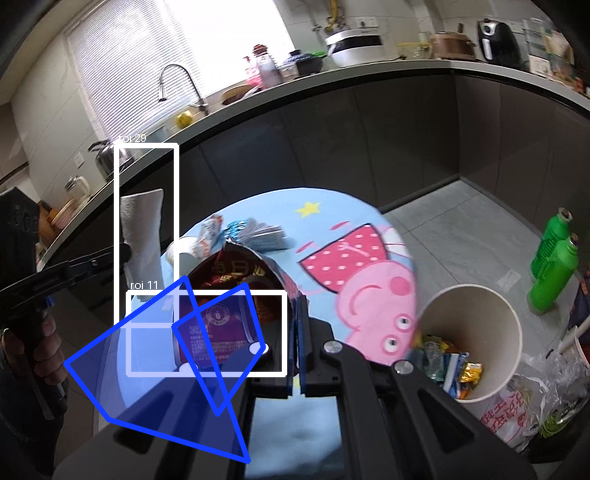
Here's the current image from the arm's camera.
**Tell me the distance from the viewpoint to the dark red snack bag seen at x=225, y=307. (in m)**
0.126

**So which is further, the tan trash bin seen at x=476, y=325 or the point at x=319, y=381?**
tan trash bin seen at x=476, y=325

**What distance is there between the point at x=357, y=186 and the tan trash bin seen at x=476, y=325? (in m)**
0.868

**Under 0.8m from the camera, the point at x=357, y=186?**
No

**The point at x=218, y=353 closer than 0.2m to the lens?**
Yes

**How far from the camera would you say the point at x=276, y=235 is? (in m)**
0.360

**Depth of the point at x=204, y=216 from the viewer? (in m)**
0.954

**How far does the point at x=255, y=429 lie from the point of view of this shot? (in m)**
0.176

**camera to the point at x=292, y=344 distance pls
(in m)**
0.084

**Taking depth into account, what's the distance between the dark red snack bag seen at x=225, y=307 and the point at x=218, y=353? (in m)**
0.028

